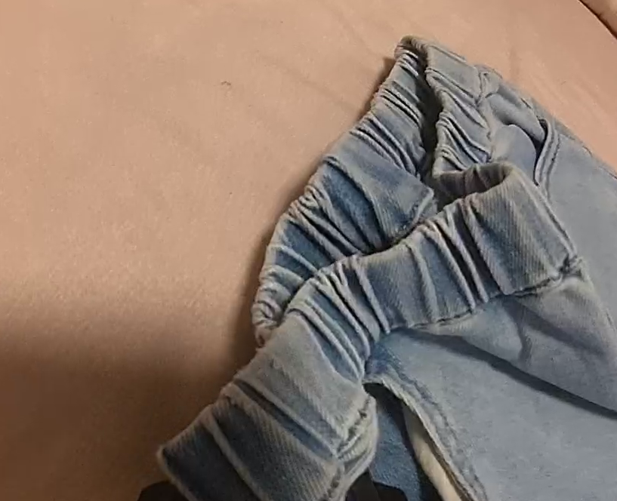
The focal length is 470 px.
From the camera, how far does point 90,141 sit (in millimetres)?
133

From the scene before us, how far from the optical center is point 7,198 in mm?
114

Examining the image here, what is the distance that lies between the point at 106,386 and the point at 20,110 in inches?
3.89

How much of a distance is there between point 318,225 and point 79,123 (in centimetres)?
8.4

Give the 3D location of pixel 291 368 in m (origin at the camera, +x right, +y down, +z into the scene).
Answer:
(-0.003, 0.022, 0.086)

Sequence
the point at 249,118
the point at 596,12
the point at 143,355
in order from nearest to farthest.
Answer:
1. the point at 143,355
2. the point at 249,118
3. the point at 596,12

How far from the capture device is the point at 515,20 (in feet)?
1.057

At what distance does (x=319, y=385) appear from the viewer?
87mm

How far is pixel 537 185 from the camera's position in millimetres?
195

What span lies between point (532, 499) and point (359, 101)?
0.159 meters

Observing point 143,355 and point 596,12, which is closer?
point 143,355

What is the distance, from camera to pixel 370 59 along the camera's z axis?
0.203m

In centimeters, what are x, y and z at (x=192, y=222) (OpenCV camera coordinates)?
(-3.3, -0.9, 13.1)

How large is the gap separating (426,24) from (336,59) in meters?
0.092

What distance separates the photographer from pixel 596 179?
220 mm

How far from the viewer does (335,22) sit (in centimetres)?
21.1

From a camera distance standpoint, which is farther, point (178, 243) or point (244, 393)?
point (178, 243)

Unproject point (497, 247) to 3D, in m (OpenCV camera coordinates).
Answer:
(0.048, -0.002, 0.112)

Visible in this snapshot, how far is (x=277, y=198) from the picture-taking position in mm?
145

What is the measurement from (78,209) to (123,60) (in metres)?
0.068

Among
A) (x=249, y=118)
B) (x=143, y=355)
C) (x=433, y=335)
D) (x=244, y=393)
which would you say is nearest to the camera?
(x=244, y=393)
